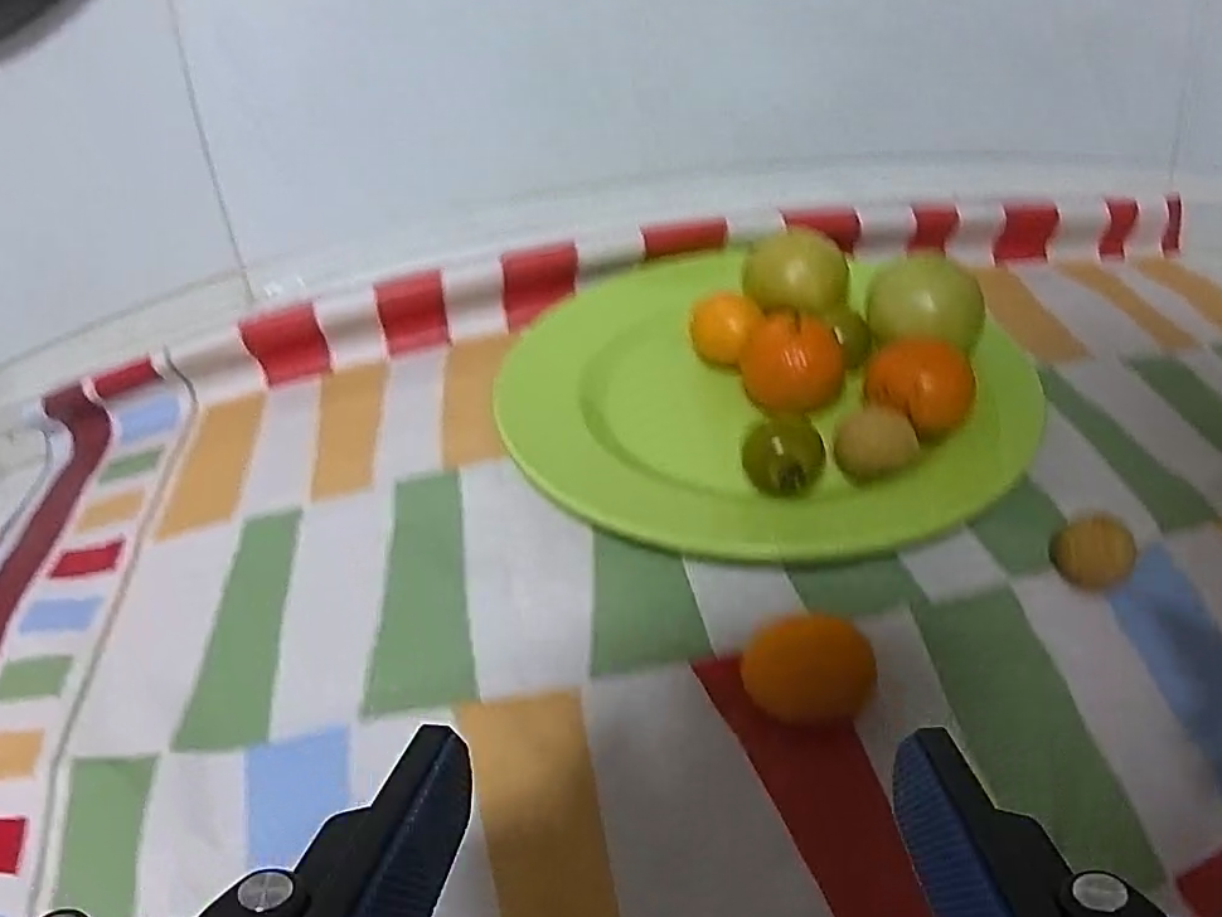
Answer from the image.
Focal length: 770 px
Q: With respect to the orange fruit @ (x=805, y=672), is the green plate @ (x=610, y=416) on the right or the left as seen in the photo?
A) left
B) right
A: A
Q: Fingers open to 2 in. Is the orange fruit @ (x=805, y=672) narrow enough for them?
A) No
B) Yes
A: B
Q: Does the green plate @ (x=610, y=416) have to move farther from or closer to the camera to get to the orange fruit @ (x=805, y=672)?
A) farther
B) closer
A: B
